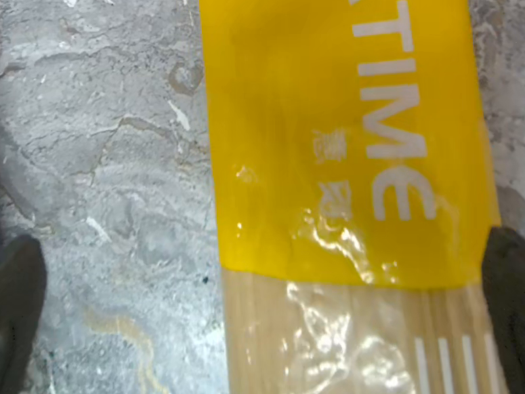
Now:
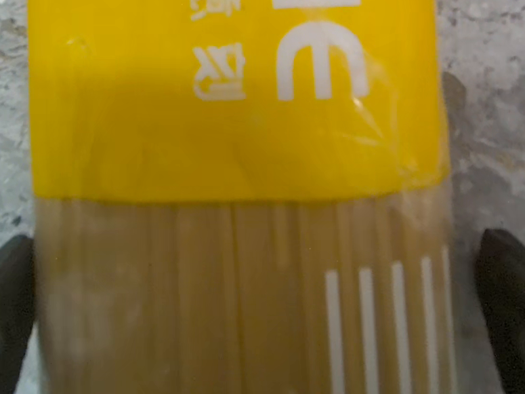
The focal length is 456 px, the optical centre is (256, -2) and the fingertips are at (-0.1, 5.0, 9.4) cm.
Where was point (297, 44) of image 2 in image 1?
[385, 182]
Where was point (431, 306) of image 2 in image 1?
[493, 369]
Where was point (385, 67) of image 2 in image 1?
[447, 199]
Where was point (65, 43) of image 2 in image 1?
[238, 172]
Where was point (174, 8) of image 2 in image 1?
[304, 156]
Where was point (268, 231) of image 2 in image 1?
[374, 306]
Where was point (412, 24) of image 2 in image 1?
[465, 169]
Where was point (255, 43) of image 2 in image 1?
[357, 180]
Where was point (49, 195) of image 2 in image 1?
[232, 268]
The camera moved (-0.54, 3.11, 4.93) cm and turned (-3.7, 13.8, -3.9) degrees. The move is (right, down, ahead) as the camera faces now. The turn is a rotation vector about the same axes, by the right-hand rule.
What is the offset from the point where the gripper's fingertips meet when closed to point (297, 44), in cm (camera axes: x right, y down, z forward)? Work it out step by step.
Same point in image 1: (385, 182)
Lens distortion: small, but non-square pixels can throw off triangulation
Depth ≈ 7.7 cm
Right of the camera = (x − centre x) × depth ÷ focal length = (297 − 256) × 7.7 ÷ 456 = 0.7 cm
Down from the camera = (y − centre y) × depth ÷ focal length = (44 − (-2)) × 7.7 ÷ 456 = 0.8 cm
From the fingertips = (right, down, depth) − fingertips = (0.7, 0.8, 7.7) − (-0.1, 5.0, 9.4) = (0.8, -4.2, -1.7) cm
If I closed now, would that point be between the fingertips? no
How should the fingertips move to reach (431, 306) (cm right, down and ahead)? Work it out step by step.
Same point in image 1: (493, 369)
Lens distortion: small
Without the rotation = (493, 369) rotated by (3.7, -13.8, 3.9) degrees = (339, 306)
Disparity in x = 339 − 431 = -92 px
Pixels from centre = 339 − 256 = 83 px
Depth = (focal length × move right − pixels from centre × move ahead) ÷ disparity = (456 × (-0.54) − 83 × 4.93) ÷ (-92) = (-246.24 − 409.19) ÷ (-92) = -655.43 ÷ (-92) = 7.1 cm
Right of the camera ≈ 2.8 cm
Down from the camera ≈ 4.5 cm
From the fingertips = (right, down, depth) − fingertips = (2.8, 4.5, 7.1) − (-0.1, 5.0, 9.4) = (2.9, -0.5, -2.3) cm
If I closed now, would that point be between the fingertips? maybe
